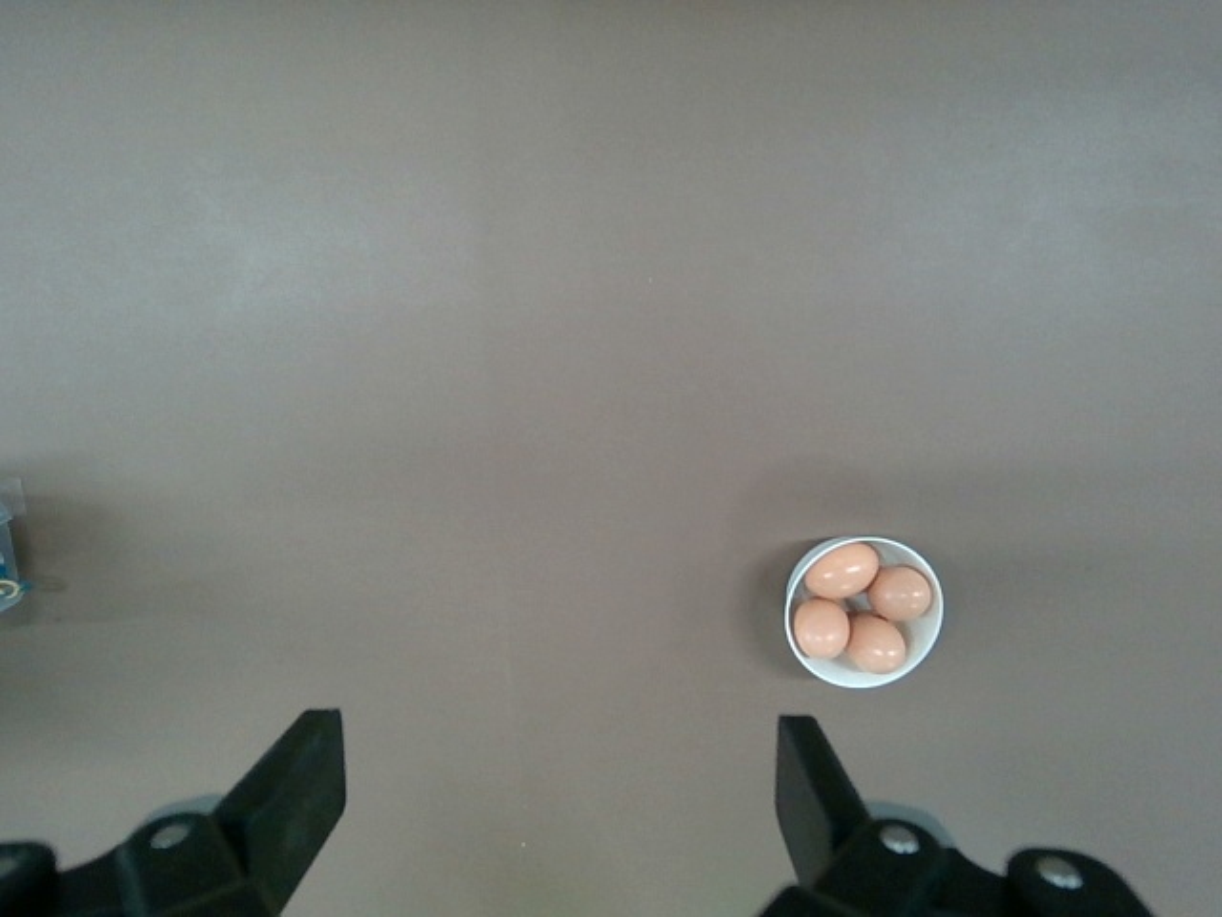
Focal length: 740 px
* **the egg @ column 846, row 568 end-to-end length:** 5.8 centimeters
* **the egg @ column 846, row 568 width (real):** 3.6 centimeters
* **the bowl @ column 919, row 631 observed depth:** 57.2 centimeters
